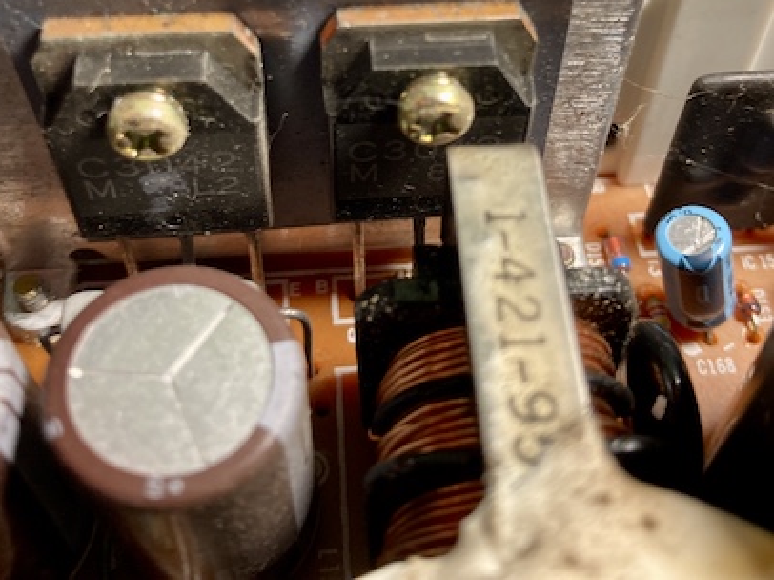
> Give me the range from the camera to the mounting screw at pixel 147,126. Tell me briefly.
The mounting screw at pixel 147,126 sits 4.6 in from the camera.
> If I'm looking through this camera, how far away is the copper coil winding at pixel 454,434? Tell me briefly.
The z-distance from the camera to the copper coil winding at pixel 454,434 is 4.5 in.
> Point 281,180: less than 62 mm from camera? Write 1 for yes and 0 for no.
0
